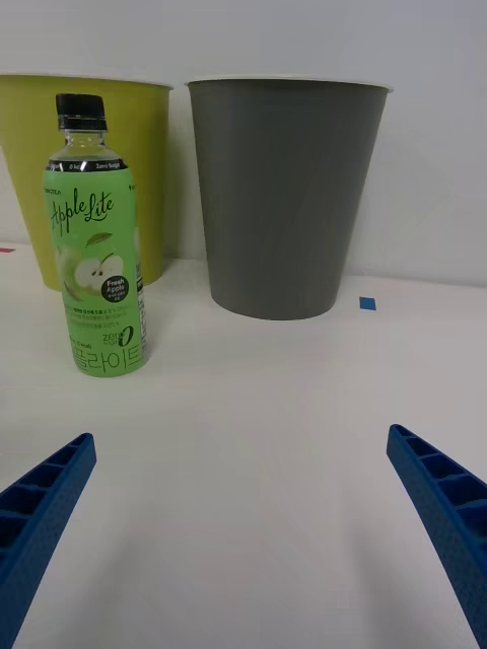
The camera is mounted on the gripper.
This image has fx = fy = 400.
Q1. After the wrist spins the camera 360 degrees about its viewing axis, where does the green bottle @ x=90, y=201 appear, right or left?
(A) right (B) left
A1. (B) left

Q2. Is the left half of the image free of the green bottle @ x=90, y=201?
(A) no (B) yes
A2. (A) no

